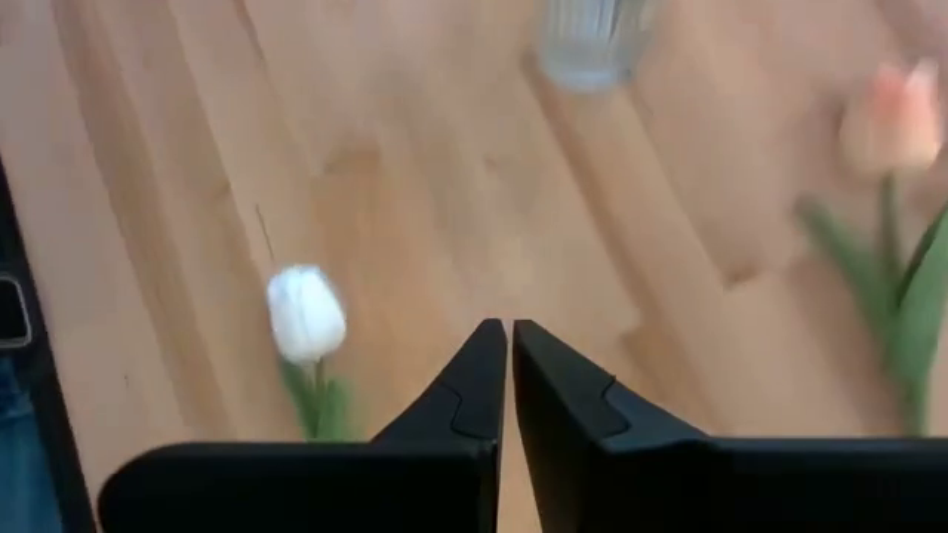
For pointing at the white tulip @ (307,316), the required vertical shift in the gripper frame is down.
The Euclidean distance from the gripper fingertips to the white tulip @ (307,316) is 0.15 metres.
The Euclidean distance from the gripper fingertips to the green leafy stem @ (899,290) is 0.21 metres.
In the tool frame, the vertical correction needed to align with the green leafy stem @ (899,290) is 0.03 metres down.
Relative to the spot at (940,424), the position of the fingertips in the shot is higher.
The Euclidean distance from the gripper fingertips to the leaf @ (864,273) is 0.20 metres.
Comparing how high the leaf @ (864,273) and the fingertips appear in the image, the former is higher.
